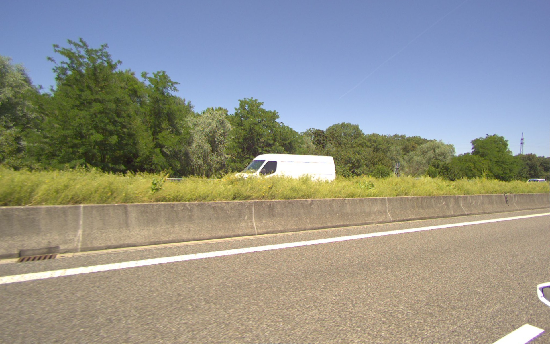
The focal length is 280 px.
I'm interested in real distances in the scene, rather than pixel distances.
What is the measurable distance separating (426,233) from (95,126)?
86.6 feet

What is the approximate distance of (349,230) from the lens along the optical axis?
7568 millimetres

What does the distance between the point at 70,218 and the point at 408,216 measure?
993cm

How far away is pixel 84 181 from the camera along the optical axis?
20.6 feet

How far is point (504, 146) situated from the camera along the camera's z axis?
78403mm

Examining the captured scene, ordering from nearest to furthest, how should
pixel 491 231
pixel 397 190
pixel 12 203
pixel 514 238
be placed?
pixel 12 203 → pixel 514 238 → pixel 491 231 → pixel 397 190

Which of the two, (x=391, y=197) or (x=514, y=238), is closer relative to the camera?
(x=514, y=238)

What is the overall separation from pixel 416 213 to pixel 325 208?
4.34m

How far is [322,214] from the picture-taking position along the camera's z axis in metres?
8.40

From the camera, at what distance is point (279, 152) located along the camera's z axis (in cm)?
3453

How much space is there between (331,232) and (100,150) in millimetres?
24720

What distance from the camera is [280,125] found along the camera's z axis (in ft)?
116

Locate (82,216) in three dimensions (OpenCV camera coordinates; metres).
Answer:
(-3.72, 0.77, 5.38)

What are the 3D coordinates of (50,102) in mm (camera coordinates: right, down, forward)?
(-18357, -5563, 22883)

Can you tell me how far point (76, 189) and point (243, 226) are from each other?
11.7ft

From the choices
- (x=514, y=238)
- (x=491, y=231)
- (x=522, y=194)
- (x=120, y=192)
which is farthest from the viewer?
(x=522, y=194)

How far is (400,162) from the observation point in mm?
70327

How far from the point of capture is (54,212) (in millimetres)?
5166

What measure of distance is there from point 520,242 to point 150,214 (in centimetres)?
859

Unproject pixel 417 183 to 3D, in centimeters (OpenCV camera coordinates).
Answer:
(599, 37, 1204)

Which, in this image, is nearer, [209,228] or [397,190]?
[209,228]

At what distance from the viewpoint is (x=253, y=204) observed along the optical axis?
7.27 metres
